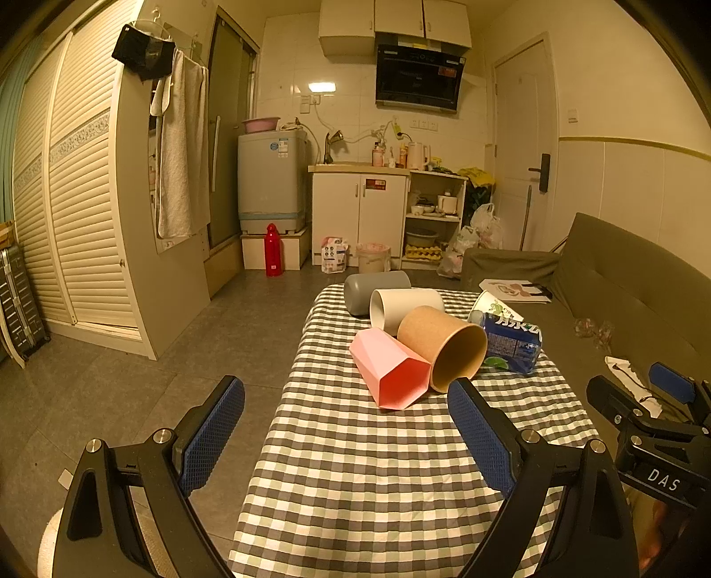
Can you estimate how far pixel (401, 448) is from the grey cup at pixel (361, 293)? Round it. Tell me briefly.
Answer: Looks like 10 inches.
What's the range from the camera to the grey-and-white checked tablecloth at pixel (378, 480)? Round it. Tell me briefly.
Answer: The depth is 8 inches.
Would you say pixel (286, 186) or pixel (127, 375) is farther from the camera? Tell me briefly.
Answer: Pixel (286, 186), it's more distant.
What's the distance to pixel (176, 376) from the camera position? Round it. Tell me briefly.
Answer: About 38 inches from the camera.
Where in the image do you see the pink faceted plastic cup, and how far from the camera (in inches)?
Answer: (389, 367), 10 inches
